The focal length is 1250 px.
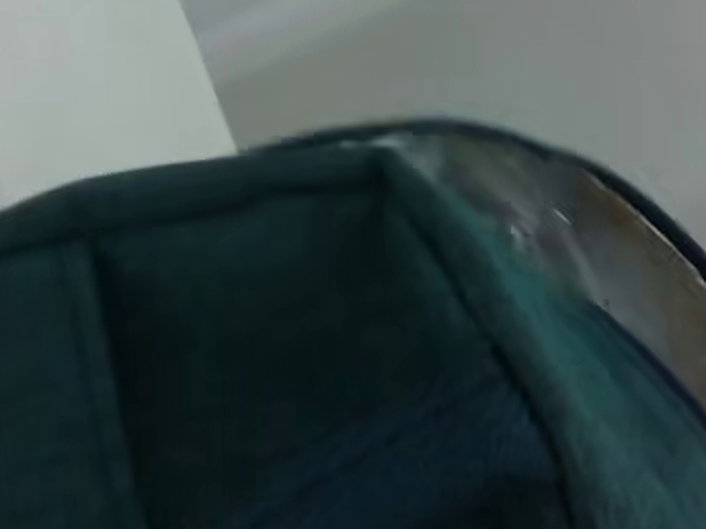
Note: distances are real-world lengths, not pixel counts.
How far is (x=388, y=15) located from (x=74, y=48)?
3.063ft

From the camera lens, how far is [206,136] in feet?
2.468

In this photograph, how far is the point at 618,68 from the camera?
1.478 metres

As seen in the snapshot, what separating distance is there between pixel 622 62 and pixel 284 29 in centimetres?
40.1

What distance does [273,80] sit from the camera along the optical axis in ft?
4.957

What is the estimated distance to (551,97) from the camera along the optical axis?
148.9 cm

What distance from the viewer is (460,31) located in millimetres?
1479

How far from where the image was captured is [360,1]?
138.3 cm

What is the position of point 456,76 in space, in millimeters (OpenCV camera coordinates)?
(123, -224, 1491)

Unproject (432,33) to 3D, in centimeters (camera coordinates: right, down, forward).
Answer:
(9.4, -27.5, 148.2)

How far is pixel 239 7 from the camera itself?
1.223 m

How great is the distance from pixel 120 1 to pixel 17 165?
21.5cm

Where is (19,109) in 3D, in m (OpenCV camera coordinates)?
(-0.137, -0.064, 0.505)

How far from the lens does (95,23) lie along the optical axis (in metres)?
0.626

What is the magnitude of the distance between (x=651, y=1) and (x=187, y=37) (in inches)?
32.49

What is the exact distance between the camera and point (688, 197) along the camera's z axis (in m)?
1.509

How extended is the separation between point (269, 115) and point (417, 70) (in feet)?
0.615
